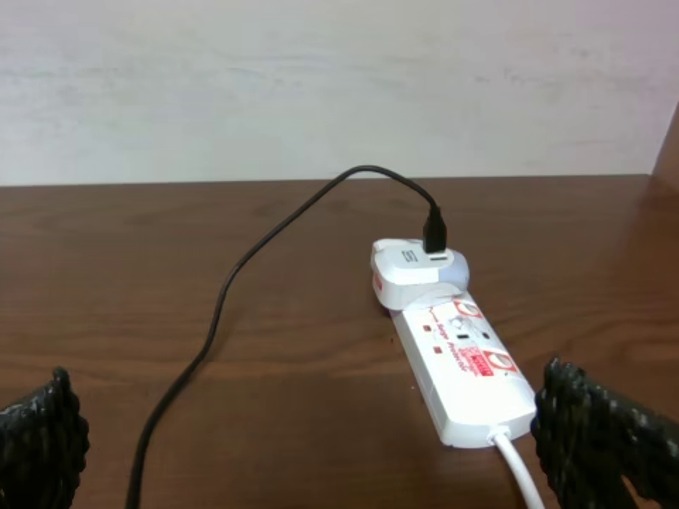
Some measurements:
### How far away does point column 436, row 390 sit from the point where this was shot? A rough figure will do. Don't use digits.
twenty-nine centimetres

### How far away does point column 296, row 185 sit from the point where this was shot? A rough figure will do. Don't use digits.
sixty centimetres

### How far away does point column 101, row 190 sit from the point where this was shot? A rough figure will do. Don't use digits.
fifty-six centimetres

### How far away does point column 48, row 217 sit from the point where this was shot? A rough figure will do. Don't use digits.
fifty centimetres

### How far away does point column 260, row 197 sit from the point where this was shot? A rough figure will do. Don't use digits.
fifty-six centimetres

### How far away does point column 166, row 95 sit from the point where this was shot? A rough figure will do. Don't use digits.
fifty-three centimetres

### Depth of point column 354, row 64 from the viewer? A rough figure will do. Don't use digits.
fifty-five centimetres

